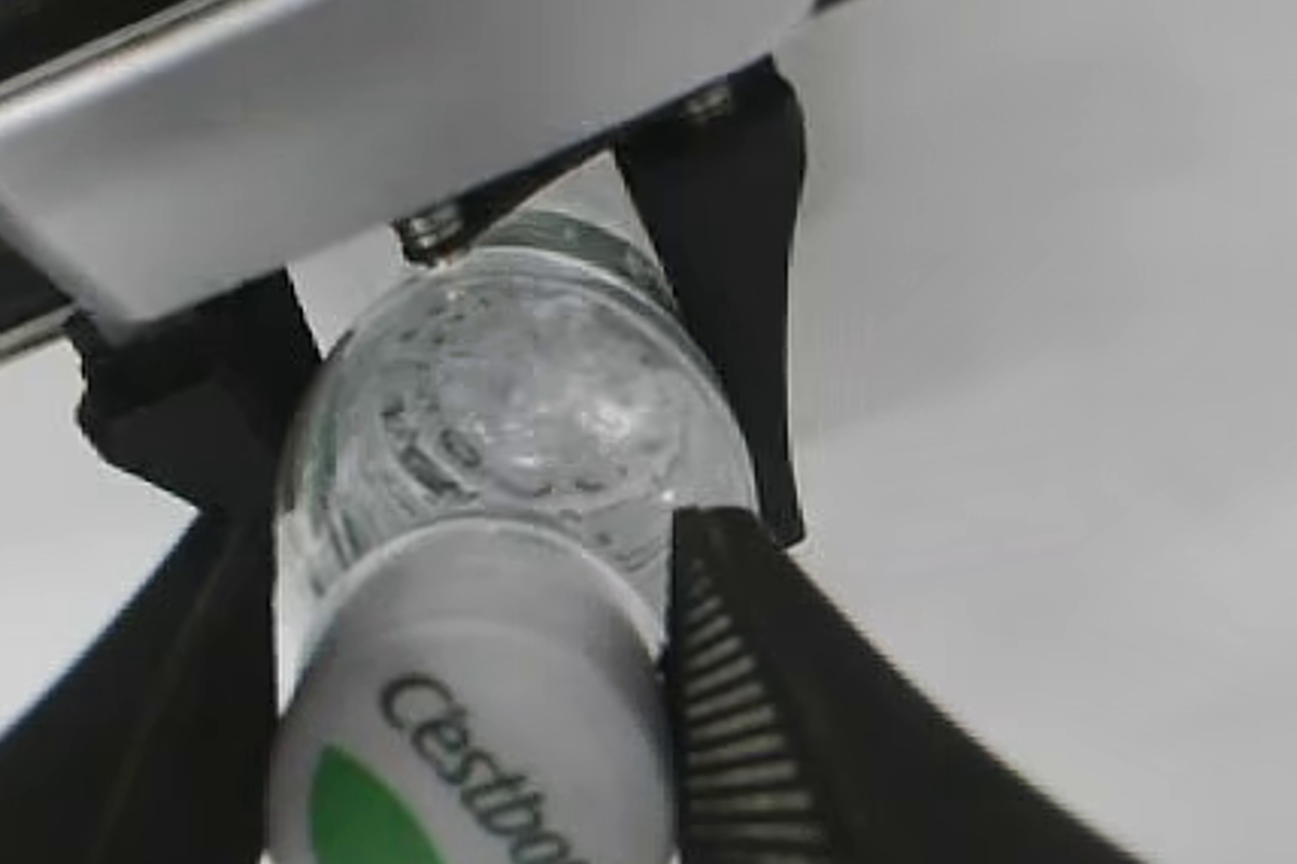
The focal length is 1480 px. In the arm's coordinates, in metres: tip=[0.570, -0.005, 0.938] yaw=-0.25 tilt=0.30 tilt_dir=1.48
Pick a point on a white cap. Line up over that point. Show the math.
White cap: pixel (471, 801)
Going straight down, the gripper lands at: (479, 620)
Error right in the image ~ -0.001 m
Error up in the image ~ -0.008 m
Image right, in the arm's axes = (cos(yaw), sin(yaw)) = (cos(-0.25), sin(-0.25)) = (0.969, -0.247)
Image up, in the arm's axes = (-sin(yaw), cos(yaw)) = (0.247, 0.969)
Move = error right * image right + error up * image up = -0.001 * (0.969, -0.247) + (-0.008) * (0.247, 0.969) = (-0.003, -0.008) m
Goal = tip + move = (0.570, -0.005) + (-0.003, -0.008) = (0.567, -0.013) m
Length of the move = sqrt((-0.003)**2 + (-0.008)**2) = 0.009 m
Lined up already (within 0.02 m)? 0.009 < 0.02, so yes
